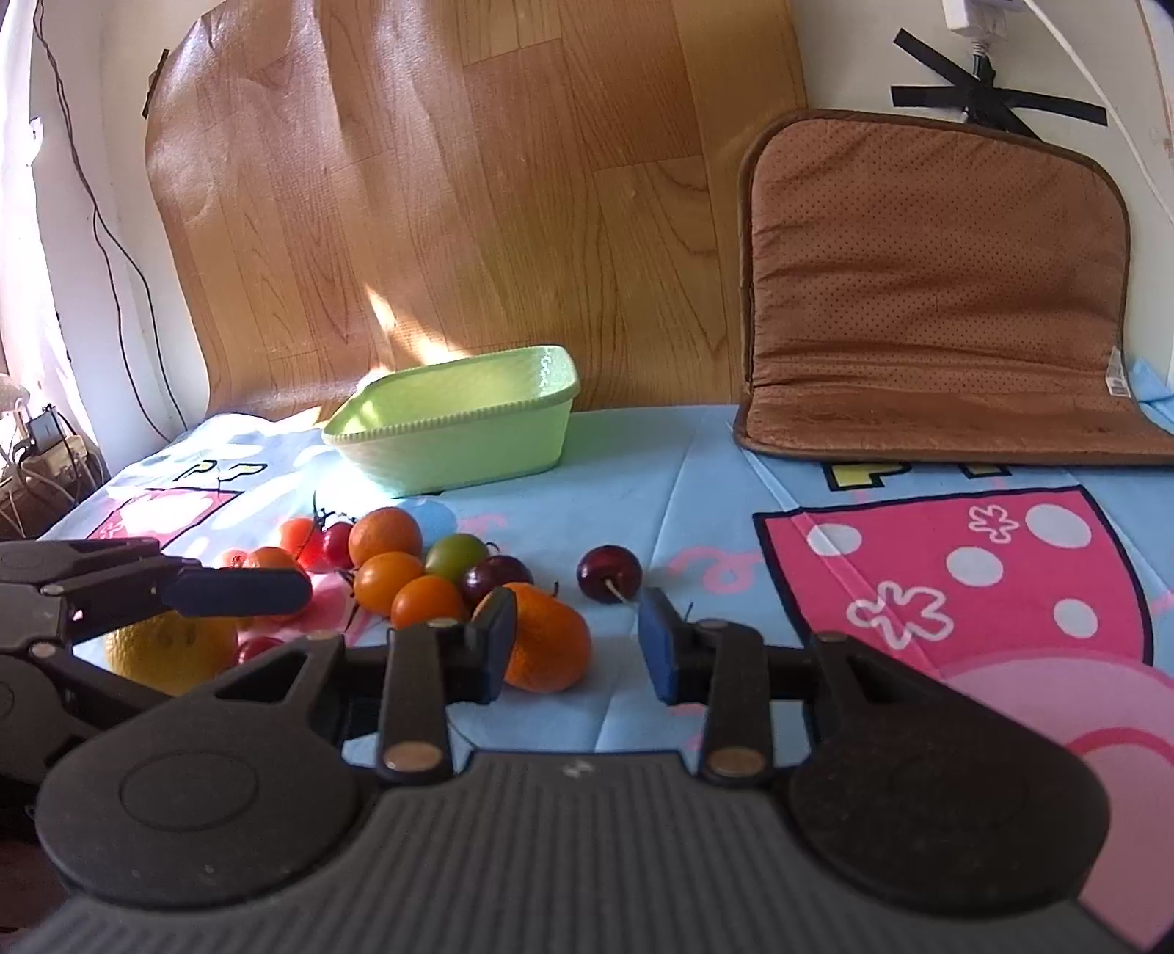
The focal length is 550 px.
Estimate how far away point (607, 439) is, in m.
0.39
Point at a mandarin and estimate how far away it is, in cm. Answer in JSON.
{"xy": [551, 646], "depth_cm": 17.2}
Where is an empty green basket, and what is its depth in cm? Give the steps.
Pixel: (456, 434)
Edges: (336, 448), (574, 401)
Size in pixels = √((574 − 336)² + (448 − 401)²) = 243 px
True size ≈ 15.3 cm
Distance from the camera = focal length × true size ÷ size in pixels = 550 × 15.3 ÷ 243 = 34.6 cm
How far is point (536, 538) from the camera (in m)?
0.28
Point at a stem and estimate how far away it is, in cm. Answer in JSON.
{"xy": [617, 594], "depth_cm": 21.7}
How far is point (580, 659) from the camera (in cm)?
17.7
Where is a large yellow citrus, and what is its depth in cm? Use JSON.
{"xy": [169, 654], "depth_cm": 16.8}
